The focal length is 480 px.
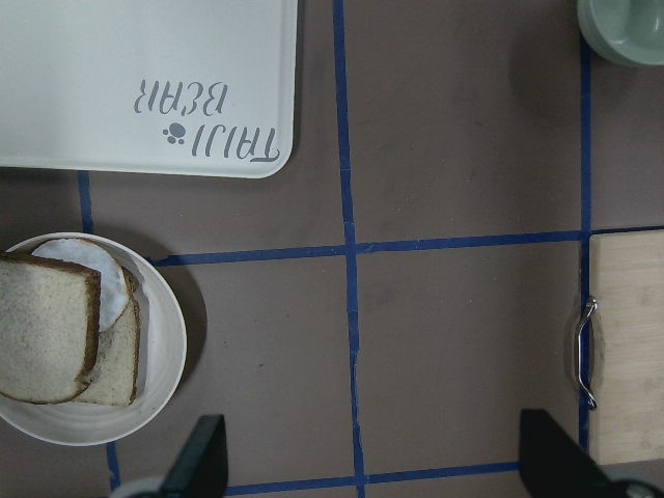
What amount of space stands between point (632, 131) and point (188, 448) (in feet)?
1.648

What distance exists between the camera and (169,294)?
433mm

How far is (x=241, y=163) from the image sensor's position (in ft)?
1.466

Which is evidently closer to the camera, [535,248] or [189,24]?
[189,24]

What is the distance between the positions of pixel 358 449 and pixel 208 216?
0.902ft

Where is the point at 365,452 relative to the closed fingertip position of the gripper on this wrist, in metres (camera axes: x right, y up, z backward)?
(0.020, -0.148, -0.326)

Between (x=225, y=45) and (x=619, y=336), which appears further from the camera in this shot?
(x=619, y=336)

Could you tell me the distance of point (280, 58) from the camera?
438 mm

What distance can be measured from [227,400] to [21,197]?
0.889 ft

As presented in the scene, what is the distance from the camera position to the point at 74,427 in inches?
17.99

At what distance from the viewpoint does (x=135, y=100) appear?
43.5 centimetres

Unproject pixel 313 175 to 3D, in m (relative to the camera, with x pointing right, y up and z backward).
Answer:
(-0.019, 0.069, -0.454)

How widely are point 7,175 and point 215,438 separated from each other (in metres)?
0.424

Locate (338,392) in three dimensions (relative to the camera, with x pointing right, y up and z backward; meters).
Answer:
(0.005, -0.142, -0.478)

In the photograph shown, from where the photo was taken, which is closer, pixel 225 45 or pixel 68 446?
pixel 225 45

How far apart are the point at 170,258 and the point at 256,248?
8.2 centimetres

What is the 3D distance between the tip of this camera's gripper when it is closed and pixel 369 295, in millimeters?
310

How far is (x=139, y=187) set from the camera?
44.7 centimetres

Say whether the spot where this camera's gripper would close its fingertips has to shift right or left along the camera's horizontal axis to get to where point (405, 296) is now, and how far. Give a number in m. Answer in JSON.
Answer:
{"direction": "right", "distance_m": 0.058}

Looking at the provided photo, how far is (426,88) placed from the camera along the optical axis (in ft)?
1.480

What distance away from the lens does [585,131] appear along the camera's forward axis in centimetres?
46.4

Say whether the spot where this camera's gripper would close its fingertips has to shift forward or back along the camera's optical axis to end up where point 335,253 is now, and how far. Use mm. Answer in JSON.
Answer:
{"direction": "forward", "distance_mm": 303}

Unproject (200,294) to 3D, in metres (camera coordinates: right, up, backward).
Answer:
(-0.127, -0.043, -0.461)

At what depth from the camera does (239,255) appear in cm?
45.8

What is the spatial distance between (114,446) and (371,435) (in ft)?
0.835
